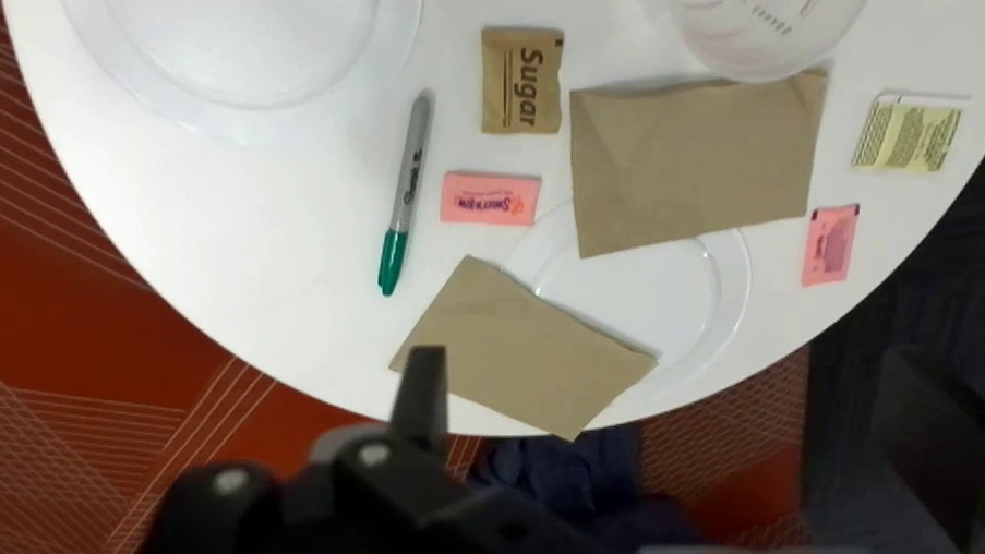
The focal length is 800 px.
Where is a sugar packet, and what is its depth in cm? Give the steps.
Pixel: (520, 81)
Edge pixels: (521, 28), (521, 133)
Apparent size = 133 - 28 = 105 px
Actual size: about 6.2 cm
Depth = focal length * actual size / apparent size = 800 * 6.2 / 105 = 47.2 cm
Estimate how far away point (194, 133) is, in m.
0.465
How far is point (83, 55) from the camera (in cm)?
42.0
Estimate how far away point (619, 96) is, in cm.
48.2
